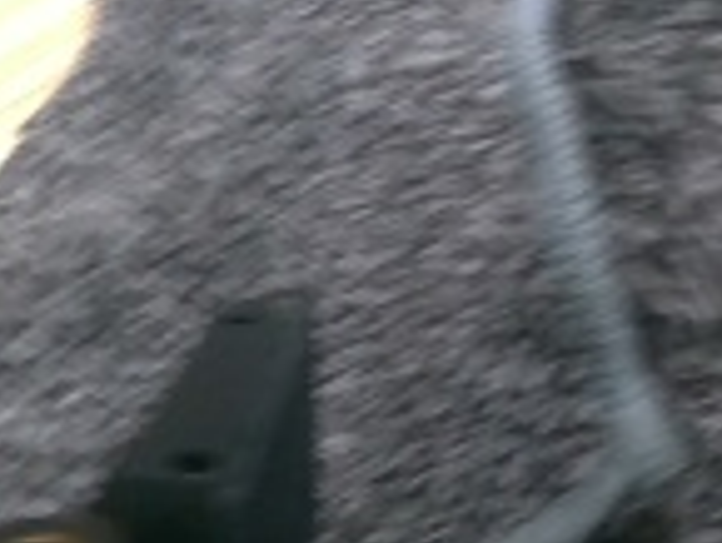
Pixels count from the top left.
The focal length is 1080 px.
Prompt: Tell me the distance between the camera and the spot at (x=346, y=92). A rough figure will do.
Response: About 156 millimeters.

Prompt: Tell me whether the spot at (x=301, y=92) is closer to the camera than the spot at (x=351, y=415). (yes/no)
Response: No.

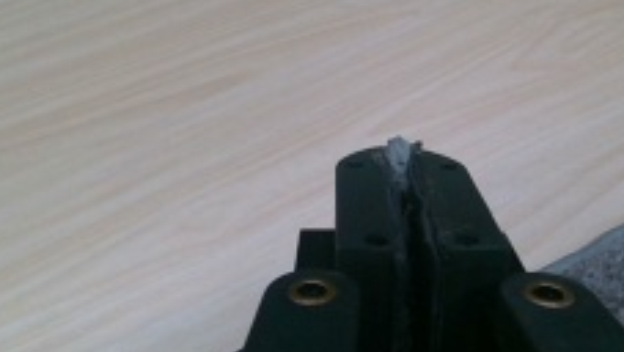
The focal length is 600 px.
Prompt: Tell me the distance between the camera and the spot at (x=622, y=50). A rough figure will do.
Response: About 263 millimeters.

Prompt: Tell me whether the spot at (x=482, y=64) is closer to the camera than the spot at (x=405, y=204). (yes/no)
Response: No.

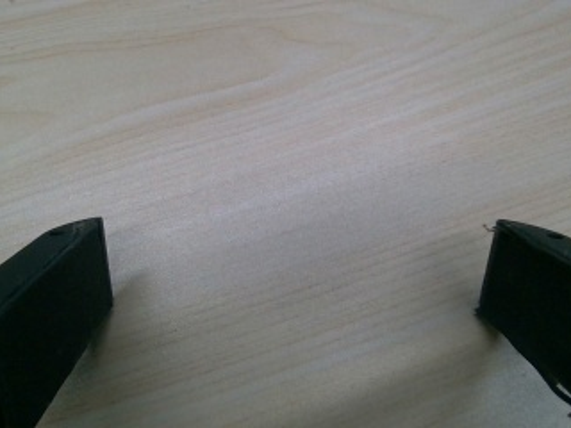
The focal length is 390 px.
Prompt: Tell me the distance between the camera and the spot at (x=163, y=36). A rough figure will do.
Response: About 142 millimeters.

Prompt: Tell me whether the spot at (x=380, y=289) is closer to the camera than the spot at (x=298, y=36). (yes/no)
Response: Yes.

